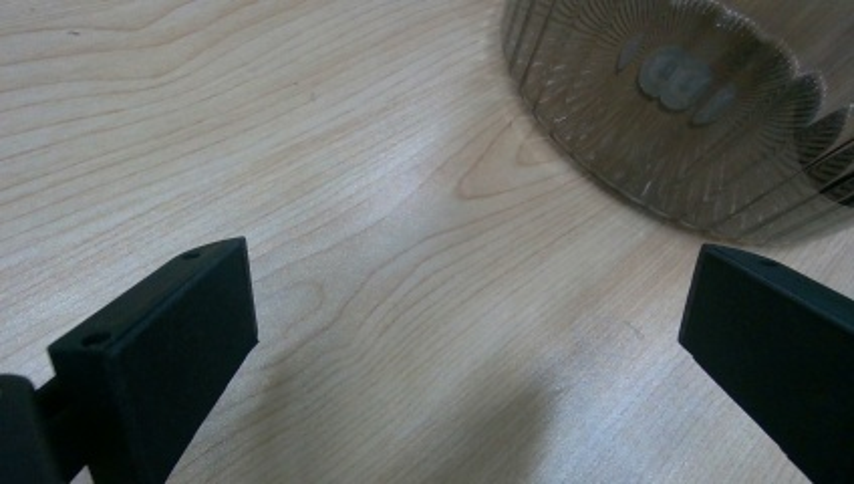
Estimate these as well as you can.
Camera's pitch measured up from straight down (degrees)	31
